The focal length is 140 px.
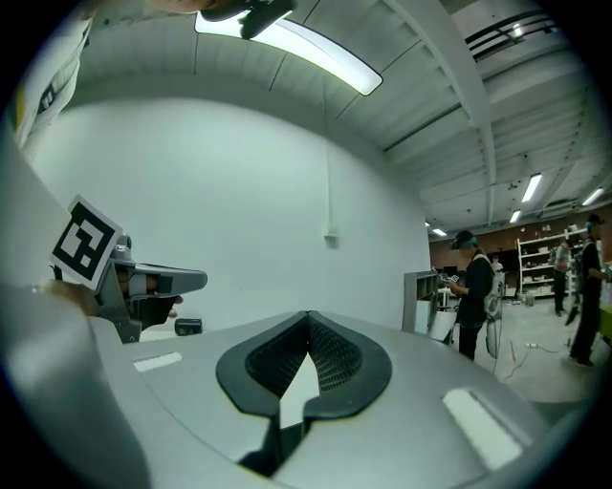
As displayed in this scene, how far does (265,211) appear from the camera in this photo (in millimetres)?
793

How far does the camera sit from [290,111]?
101.1 centimetres

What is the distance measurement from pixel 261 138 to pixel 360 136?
1286 mm

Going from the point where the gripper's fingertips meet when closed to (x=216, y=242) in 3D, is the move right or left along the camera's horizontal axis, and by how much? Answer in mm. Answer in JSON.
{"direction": "left", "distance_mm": 451}

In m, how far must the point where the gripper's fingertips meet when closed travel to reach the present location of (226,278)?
0.679

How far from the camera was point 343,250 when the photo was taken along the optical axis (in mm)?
1028

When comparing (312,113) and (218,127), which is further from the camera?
(312,113)

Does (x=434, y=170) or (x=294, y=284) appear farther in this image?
(x=434, y=170)

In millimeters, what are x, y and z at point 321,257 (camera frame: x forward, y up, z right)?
(928, -110, 84)

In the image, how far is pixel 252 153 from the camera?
2.634 ft

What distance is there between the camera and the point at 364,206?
1229mm

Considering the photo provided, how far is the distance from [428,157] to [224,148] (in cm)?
253.0

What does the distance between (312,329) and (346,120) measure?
1.886 m

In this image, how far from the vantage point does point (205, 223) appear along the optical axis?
0.626 metres

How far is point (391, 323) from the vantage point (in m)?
1.211

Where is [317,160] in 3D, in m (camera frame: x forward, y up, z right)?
(1.051, 0.630, 0.072)

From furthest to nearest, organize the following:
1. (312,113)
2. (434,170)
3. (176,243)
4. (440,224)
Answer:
(440,224) > (434,170) > (312,113) > (176,243)

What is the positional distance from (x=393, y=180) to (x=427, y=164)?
89.1 centimetres

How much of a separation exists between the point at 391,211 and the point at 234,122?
1.670 meters

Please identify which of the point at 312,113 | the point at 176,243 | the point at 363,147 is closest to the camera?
the point at 176,243

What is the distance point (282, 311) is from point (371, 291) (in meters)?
0.765

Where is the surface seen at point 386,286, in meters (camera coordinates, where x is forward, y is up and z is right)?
(1.230, -0.432, 0.736)

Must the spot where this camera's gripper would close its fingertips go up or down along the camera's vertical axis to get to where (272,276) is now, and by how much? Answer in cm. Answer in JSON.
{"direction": "down", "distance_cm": 14.3}

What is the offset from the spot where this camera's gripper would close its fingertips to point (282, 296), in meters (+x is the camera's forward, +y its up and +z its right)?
(0.656, -0.260, -0.139)

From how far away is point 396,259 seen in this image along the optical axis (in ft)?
4.493

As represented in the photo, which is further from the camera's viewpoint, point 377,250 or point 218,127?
point 377,250

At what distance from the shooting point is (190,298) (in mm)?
538
